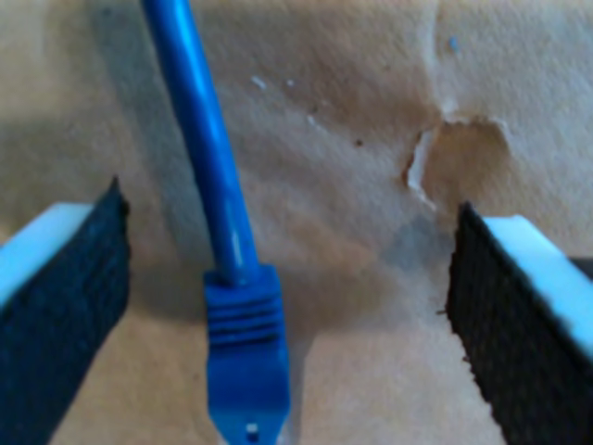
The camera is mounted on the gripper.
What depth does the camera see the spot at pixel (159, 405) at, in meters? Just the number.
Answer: 0.110
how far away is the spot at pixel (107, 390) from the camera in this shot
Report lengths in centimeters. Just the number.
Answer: 10.9
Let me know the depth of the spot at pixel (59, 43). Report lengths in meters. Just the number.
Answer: 0.091
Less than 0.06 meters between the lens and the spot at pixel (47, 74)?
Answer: nope
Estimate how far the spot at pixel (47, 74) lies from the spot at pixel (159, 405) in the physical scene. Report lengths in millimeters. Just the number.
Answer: 64
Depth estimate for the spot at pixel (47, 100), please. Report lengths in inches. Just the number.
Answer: 3.7
